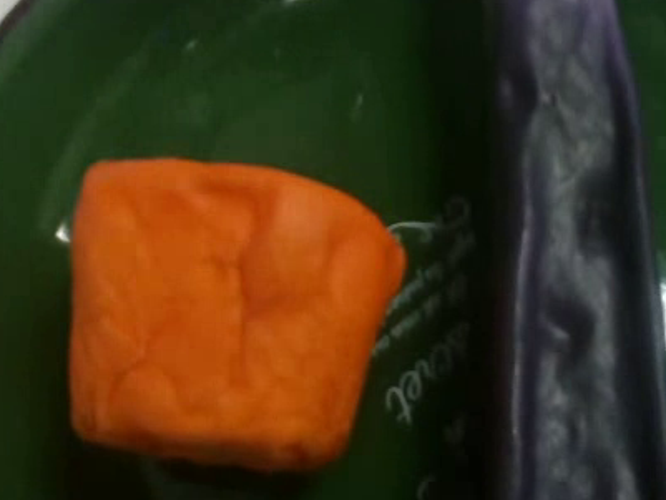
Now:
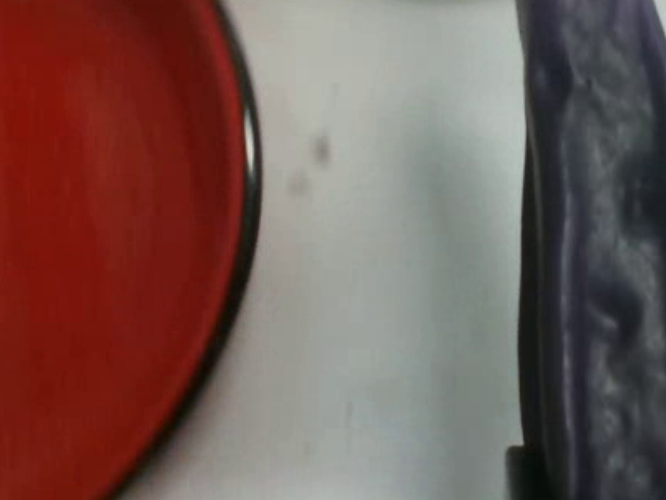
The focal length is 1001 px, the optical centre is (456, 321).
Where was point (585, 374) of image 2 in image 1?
moved
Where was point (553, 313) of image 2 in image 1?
moved
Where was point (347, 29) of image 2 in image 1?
out of view
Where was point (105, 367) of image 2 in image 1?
out of view
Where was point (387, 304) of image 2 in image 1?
out of view
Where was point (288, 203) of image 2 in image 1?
out of view
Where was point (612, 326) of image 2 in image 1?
moved
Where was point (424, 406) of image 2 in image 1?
out of view
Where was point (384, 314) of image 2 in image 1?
out of view
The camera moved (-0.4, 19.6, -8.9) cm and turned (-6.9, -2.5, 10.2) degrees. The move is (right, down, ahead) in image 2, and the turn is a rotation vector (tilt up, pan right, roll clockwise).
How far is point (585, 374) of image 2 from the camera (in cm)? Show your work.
Match in image 1: it moved, so can't triangulate
Depth by eye ≈ 15.2 cm
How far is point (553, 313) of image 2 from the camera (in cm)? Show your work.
Match in image 1: it moved, so can't triangulate
Depth by eye ≈ 15.6 cm
